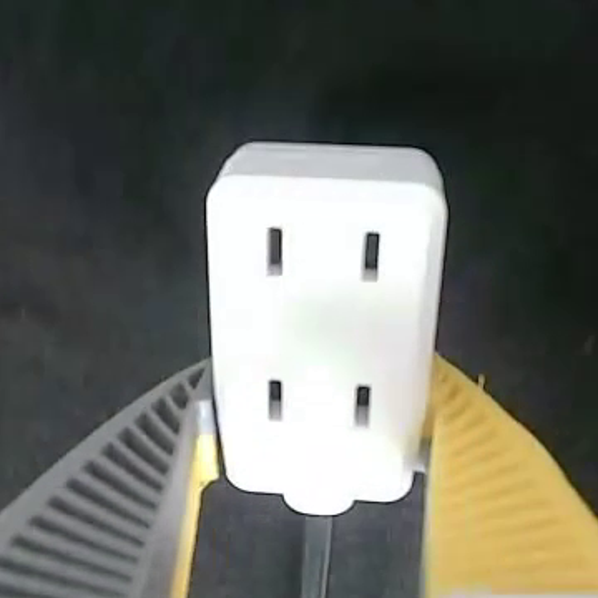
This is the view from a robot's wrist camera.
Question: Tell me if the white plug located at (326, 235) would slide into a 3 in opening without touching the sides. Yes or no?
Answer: yes

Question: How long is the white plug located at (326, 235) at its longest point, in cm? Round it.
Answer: about 6 cm

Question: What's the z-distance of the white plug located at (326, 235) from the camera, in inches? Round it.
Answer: about 4 in

